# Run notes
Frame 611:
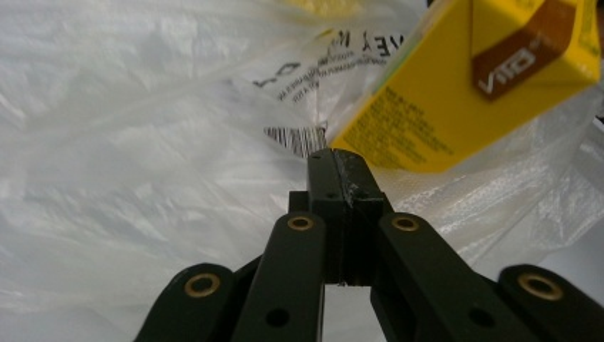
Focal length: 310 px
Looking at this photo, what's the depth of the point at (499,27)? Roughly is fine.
Estimated at 3 inches.
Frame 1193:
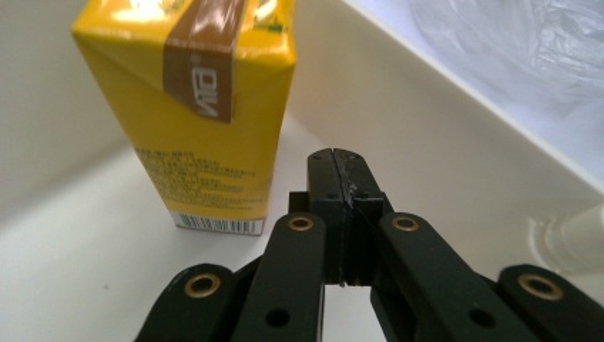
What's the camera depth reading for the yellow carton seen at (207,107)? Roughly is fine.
3 inches or so.
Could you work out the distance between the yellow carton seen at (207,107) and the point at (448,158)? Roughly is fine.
approx 4 inches
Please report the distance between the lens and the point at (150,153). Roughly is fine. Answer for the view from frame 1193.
Estimated at 4 inches.
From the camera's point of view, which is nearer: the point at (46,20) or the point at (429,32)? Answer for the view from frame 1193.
Closer: the point at (46,20)
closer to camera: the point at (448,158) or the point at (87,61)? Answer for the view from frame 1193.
the point at (87,61)
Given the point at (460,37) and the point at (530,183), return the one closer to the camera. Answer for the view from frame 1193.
The point at (530,183) is closer.
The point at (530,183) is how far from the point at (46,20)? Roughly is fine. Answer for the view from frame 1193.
Approximately 7 inches.
